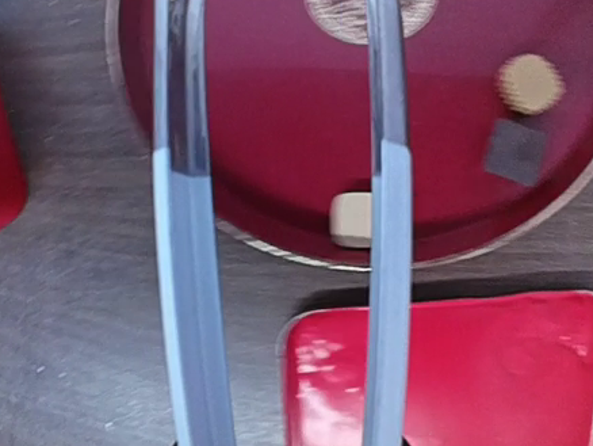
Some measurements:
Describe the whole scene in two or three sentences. Two long, grey-blue gripper fingers reach over a dark grey, wood-grained surface. Beneath them is a round, dark red plate or tray with a few small items on it, including a pale block, a round tan piece and a dark square. A bright red, shiny object with rounded corners sits at the lower right, and part of another red object shows at the left edge.
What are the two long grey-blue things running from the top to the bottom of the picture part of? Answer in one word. Gripper
From this vantage point, how far off is the point @ x=515, y=151 in centimeters? Leave out the unit. 20.3
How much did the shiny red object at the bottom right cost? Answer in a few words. Can't tell from the photo.
